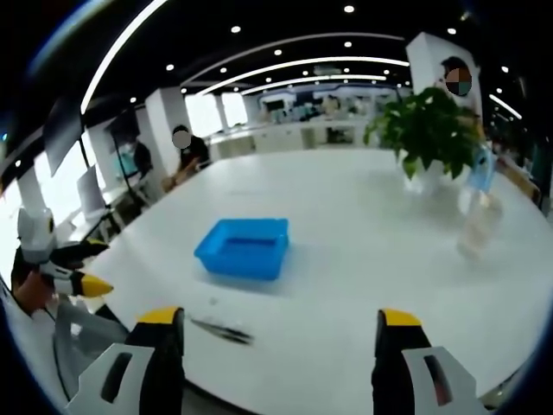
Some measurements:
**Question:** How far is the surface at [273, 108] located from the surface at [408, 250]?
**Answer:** About 518.8cm, straight-line.

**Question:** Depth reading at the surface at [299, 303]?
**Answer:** I'd say 27.0cm.

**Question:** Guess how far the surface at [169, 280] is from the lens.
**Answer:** Its depth is about 34.9cm.

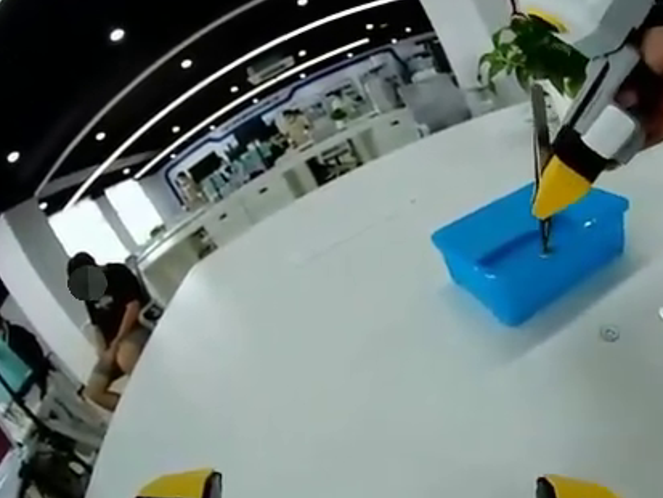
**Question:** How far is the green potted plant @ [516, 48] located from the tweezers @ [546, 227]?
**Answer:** About 59.5cm, straight-line.

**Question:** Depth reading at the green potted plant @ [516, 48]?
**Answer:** I'd say 55.7cm.

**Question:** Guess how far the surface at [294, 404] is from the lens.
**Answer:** Its depth is about 29.8cm.

